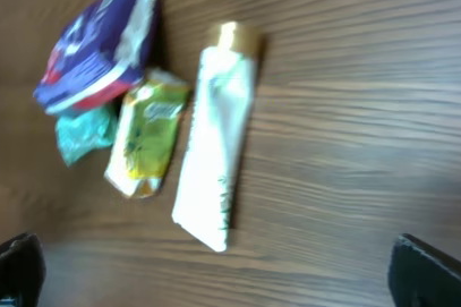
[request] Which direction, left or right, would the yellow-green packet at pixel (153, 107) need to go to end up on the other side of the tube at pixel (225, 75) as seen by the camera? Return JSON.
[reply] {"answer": "right"}
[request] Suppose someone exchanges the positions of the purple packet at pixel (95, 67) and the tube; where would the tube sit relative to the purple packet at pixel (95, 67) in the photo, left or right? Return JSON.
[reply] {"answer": "left"}
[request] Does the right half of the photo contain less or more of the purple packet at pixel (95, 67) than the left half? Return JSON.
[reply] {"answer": "less"}
